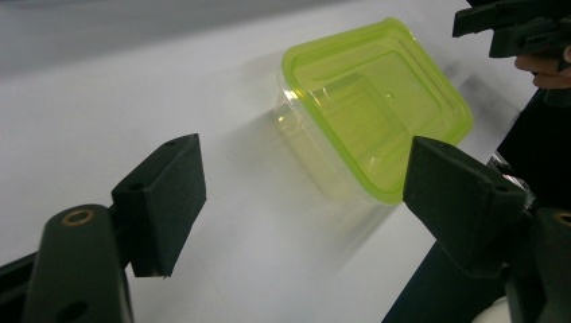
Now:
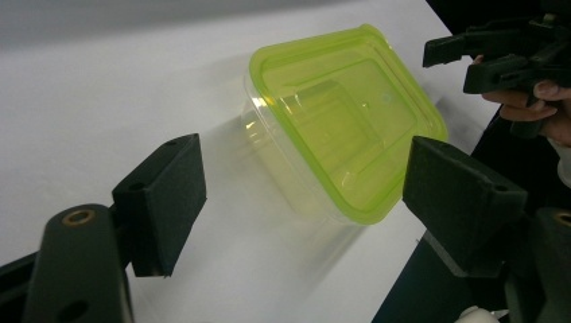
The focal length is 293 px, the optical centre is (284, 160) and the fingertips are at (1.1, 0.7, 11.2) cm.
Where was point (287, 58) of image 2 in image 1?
[316, 55]
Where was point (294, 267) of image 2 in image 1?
[324, 245]
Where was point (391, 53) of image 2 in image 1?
[415, 44]
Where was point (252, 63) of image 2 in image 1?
[284, 61]
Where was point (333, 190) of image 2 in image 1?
[361, 175]
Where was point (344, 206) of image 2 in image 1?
[371, 189]
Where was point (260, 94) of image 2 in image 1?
[292, 89]
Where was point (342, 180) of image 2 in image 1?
[368, 165]
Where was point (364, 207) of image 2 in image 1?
[390, 189]
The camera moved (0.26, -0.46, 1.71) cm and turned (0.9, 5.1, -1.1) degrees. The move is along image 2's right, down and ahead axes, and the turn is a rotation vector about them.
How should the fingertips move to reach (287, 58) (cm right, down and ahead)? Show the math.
Match in image 1: (316, 55)
Lens distortion: small
Without the rotation = (316, 55) rotated by (-0.9, -5.1, 1.1) degrees = (292, 61)
Parallax in x = 292 - 287 = 5 px, too small to triangulate
Depth by eye: about 16.9 cm
Right of the camera = (x - centre x) * depth / focal length = (287 - 284) * 16.9 / 293 = 0.2 cm
Down from the camera = (y - centre y) * depth / focal length = (58 - 160) * 16.9 / 293 = -5.9 cm
From the fingertips = (right, down, depth) - fingertips = (0.2, -5.9, 16.9) - (1.1, 0.7, 11.2) = (-0.9, -6.6, 5.7) cm
Would closing now pinch that exact spot? no
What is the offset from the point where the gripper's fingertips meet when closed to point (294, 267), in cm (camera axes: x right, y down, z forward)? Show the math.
Match in image 1: (324, 245)
Lens distortion: small
Without the rotation = (324, 245) rotated by (-0.9, -5.1, 1.1) degrees = (296, 250)
Parallax in y = 250 - 267 = -17 px
Pixels from centre = 250 - 160 = 90 px
Depth = (focal length * move down - pixels from centre * move ahead) / parallax = (293 * (-0.46) - 90 * 1.71) / (-17) = (-134.78 - 153.9) / (-17) = -288.68 / (-17) = 17.0 cm
Right of the camera = (x - centre x) * depth / focal length = (294 - 284) * 17.0 / 293 = 0.6 cm
Down from the camera = (y - centre y) * depth / focal length = (267 - 160) * 17.0 / 293 = 6.2 cm
From the fingertips = (right, down, depth) - fingertips = (0.6, 6.2, 17.0) - (1.1, 0.7, 11.2) = (-0.5, 5.5, 5.8) cm
Would closing now pinch that exact spot? no
